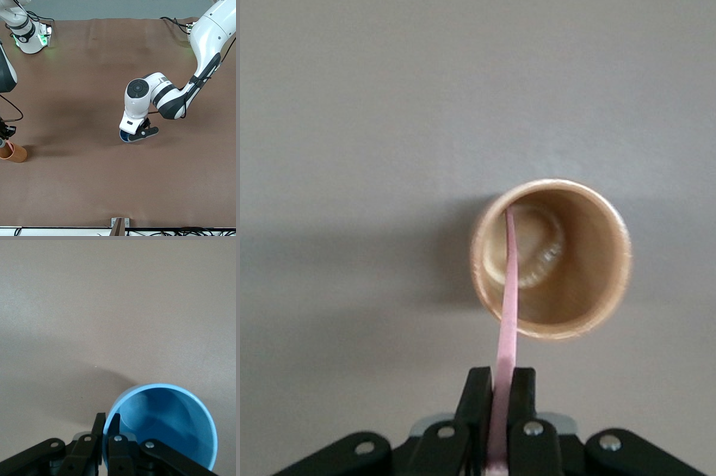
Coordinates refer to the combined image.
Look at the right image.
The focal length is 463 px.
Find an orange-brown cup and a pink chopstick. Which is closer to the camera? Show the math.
Orange-brown cup: at (591, 278), depth ≈ 26.4 cm
Pink chopstick: at (505, 319), depth ≈ 19.3 cm
Comparison: 19.3 < 26.4
Closer: pink chopstick
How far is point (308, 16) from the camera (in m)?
0.324
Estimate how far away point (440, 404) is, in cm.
34.6
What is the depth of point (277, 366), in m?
0.328
